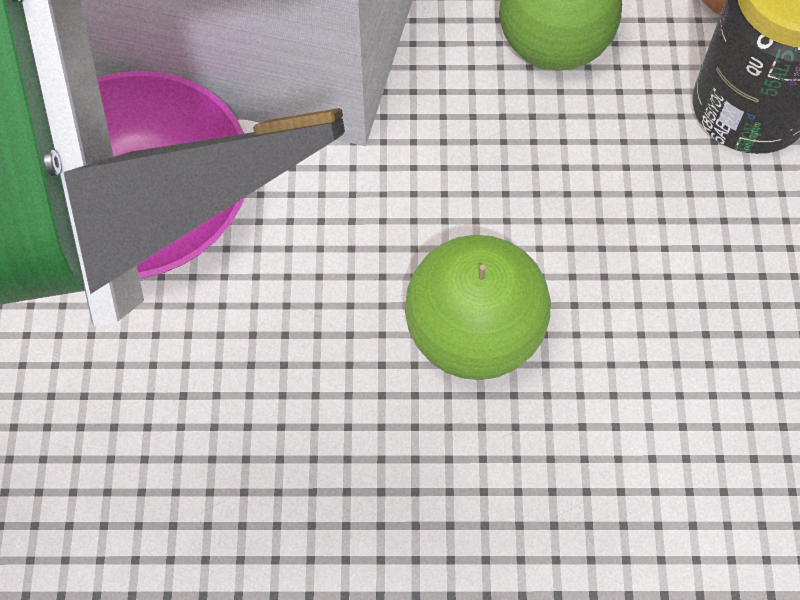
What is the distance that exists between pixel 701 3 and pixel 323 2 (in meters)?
0.248

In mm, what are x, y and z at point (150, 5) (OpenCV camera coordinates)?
(-119, -140, 591)

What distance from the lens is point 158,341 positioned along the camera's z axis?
60.8 cm

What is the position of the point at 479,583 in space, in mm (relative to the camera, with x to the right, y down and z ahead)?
(36, 127, 557)

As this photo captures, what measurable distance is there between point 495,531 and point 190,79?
27.7 centimetres

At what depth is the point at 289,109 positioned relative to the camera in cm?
64.2

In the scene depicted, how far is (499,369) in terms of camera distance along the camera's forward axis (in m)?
0.564

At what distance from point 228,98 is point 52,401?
18.0 centimetres

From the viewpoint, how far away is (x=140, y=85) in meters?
0.642

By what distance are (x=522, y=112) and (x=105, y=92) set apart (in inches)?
8.61

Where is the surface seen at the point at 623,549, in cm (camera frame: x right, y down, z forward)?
(10.1, 11.3, 56.4)

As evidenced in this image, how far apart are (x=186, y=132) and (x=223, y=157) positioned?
416mm

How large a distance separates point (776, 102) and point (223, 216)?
0.276 metres

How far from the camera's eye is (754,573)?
55.9 centimetres

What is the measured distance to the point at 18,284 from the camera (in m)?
0.251

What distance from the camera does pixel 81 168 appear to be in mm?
236

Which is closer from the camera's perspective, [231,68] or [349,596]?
[349,596]

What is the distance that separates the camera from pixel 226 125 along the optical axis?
631 mm

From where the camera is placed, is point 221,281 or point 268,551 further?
point 221,281

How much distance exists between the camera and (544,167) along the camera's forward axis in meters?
0.649

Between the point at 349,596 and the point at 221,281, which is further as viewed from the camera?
the point at 221,281
